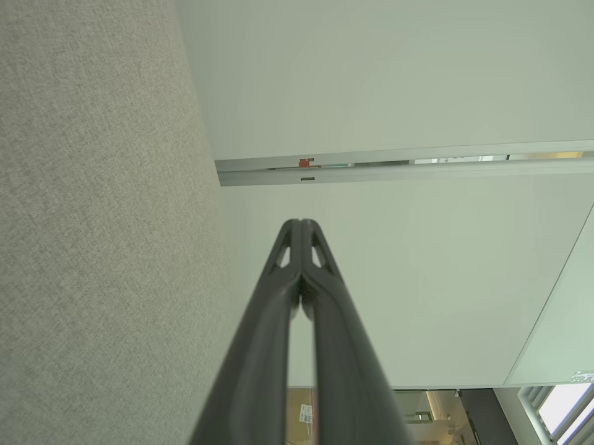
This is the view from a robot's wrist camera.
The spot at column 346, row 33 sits 58.4 cm from the camera.
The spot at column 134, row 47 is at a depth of 23.4 cm.
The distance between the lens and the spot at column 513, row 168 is 72.2 cm.
